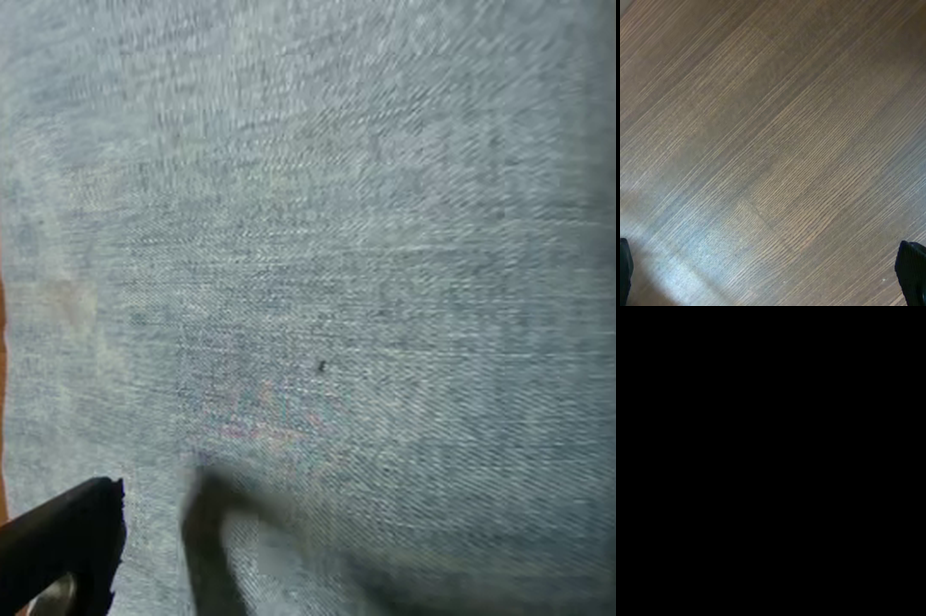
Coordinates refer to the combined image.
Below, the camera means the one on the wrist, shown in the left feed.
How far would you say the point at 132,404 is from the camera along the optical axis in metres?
0.134

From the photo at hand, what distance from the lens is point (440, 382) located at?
0.081 metres

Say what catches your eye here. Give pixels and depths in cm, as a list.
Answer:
- folded denim [310, 257]: 9.7 cm

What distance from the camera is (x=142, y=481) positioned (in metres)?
0.131

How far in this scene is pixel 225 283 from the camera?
112mm

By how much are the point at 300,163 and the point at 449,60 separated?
31 millimetres

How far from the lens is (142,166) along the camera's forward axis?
0.128 m

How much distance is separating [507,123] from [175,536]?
0.342 ft

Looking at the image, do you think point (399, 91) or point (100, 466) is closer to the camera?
point (399, 91)

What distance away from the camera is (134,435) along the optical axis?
133mm

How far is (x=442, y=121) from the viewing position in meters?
0.080

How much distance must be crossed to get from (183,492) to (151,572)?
23mm

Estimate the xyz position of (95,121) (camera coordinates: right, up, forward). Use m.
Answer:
(-0.049, 0.043, 0.138)

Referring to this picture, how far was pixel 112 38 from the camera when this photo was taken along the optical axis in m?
0.131

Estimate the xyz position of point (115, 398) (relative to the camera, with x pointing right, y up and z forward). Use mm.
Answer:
(-44, -21, 138)

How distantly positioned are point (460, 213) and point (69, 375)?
0.115 meters

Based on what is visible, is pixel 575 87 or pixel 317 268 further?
pixel 317 268

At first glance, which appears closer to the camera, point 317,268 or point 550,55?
point 550,55
